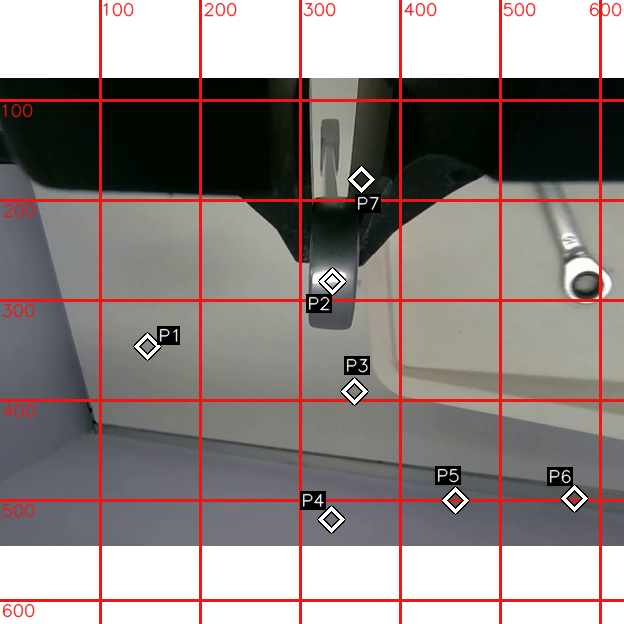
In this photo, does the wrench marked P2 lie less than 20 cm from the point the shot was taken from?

yes

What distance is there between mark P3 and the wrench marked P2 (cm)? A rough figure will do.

50 cm

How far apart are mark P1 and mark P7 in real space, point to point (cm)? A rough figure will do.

73 cm

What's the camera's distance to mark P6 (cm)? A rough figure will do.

51 cm

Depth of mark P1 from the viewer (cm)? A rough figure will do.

77 cm

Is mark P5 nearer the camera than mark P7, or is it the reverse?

mark P7

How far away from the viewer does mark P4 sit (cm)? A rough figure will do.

55 cm

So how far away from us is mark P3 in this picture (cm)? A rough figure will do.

61 cm

